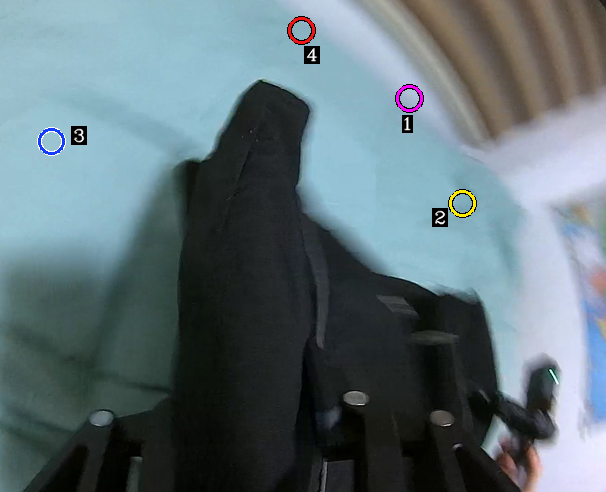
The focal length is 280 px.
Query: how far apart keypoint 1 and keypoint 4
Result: 17.0 in
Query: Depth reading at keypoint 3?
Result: 5.3 in
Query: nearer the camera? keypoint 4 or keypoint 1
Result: keypoint 4
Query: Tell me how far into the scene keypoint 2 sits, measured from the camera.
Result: 32.0 in
